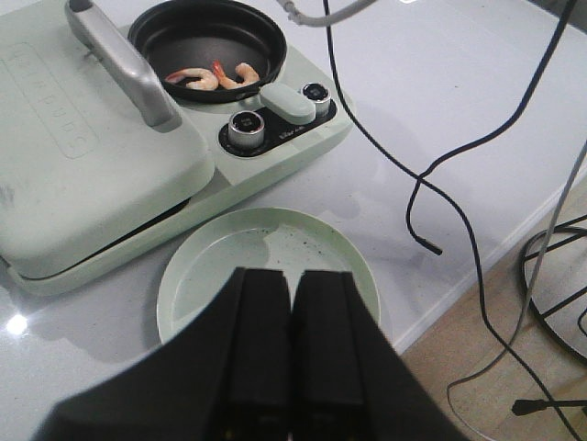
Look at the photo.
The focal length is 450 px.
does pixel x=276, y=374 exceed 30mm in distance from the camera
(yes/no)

Yes.

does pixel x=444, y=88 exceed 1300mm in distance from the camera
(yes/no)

No.

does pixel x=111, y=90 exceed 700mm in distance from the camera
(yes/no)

No.

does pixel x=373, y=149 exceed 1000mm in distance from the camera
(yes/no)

No.

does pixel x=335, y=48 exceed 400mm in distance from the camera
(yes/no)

Yes.

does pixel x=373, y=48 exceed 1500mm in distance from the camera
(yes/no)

No.

